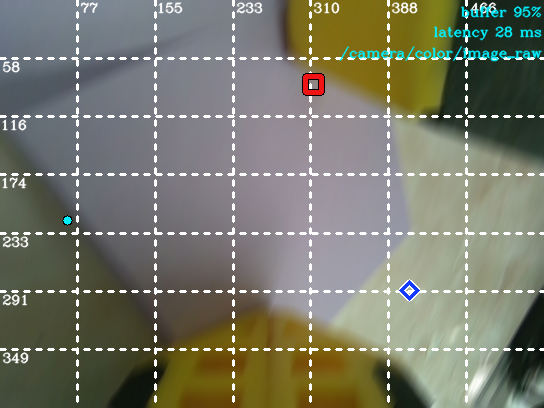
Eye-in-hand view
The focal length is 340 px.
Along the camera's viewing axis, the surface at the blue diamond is 14.7 centimeters out.
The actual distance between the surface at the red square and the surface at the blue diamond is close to 10.3 centimeters.
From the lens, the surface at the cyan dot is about 6.0 centimeters away.
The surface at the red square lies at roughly 9.0 centimeters from the camera.
